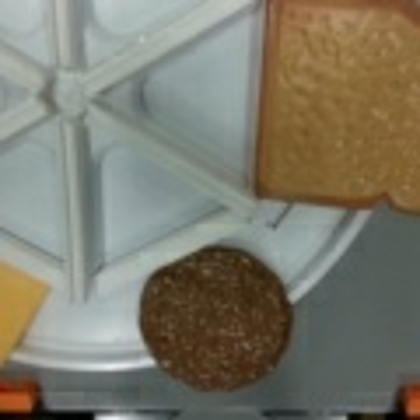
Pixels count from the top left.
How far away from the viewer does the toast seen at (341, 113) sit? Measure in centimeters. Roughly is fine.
21 cm, roughly.
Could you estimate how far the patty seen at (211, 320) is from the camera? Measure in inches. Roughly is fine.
Somewhere near 10 in.
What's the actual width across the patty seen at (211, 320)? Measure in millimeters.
About 68 mm across.
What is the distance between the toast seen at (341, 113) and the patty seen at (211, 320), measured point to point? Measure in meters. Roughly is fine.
Somewhere around 0.11 m.
